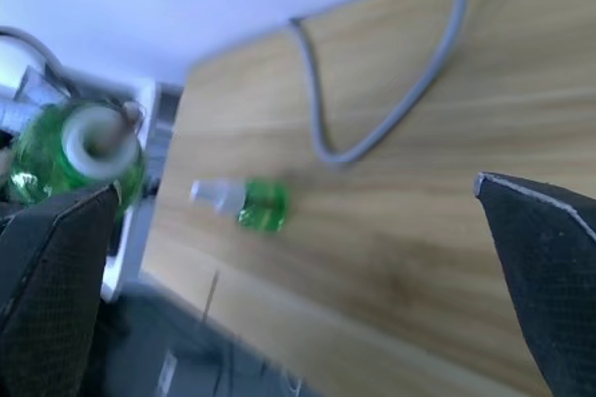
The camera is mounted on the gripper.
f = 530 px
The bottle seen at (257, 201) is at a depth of 444 mm.
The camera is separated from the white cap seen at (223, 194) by 431 mm.
